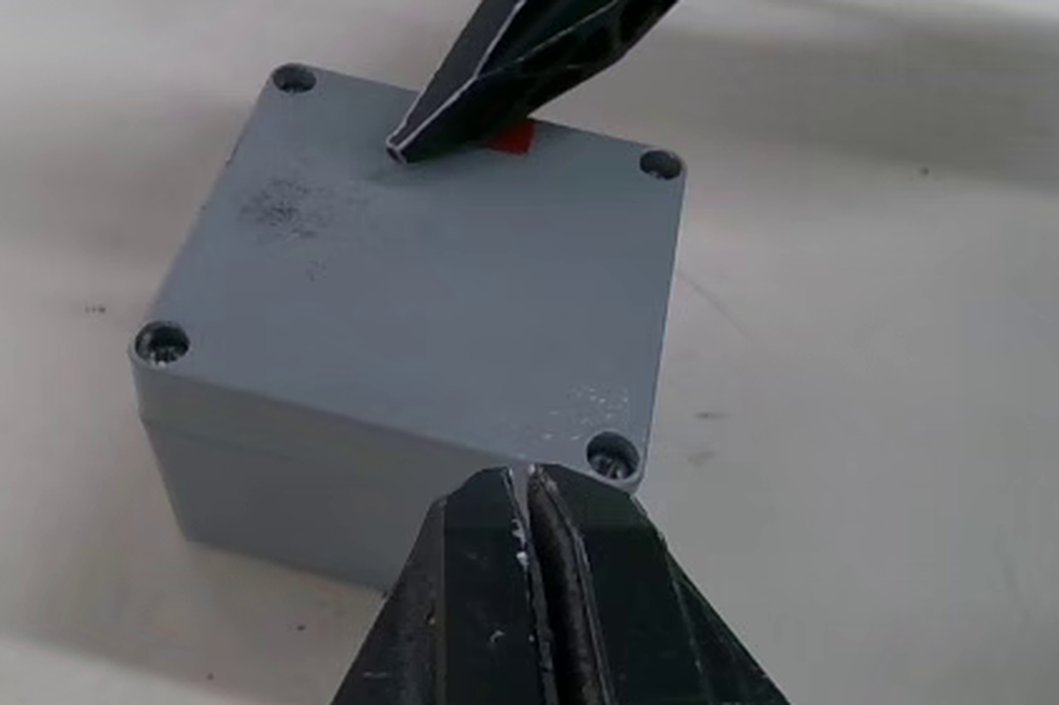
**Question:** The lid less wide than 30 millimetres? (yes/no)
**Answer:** no

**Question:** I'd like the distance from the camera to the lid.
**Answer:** 148 millimetres

